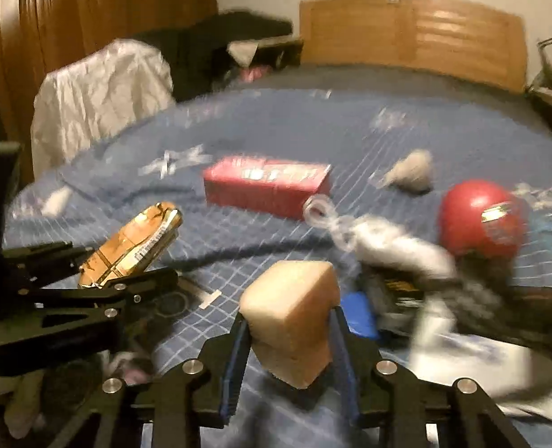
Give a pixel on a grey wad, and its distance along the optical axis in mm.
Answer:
(411, 168), 271 mm

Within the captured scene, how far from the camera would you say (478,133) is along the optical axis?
429mm

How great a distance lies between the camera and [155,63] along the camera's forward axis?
4.216ft

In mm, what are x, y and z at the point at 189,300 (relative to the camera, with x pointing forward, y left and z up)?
(196, 66, -57)

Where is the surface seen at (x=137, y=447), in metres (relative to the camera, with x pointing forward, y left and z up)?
(0.052, 0.042, -0.064)

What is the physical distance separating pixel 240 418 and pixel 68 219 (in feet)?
1.332

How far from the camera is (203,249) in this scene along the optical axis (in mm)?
241

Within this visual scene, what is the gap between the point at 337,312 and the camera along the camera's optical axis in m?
0.110

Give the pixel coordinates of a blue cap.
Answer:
(360, 311)

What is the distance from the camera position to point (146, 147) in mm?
569

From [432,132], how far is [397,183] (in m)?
0.264

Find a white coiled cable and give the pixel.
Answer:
(380,240)

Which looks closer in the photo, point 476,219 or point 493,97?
point 476,219

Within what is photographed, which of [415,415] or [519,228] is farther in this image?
[519,228]

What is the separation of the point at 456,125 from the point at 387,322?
0.546 meters

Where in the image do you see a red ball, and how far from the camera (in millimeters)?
(479, 217), 145 millimeters

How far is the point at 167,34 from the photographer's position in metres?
1.429

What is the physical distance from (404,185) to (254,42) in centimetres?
150.4

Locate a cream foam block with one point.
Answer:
(291, 298)

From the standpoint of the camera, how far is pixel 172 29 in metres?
1.465

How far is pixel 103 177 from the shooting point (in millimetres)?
461

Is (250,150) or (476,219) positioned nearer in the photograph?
(476,219)
